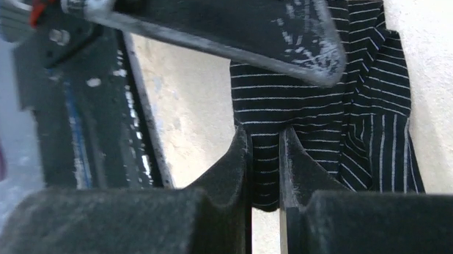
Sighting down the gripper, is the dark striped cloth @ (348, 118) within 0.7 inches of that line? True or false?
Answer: False
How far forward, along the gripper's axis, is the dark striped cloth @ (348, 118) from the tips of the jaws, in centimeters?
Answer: About 0.6 centimeters
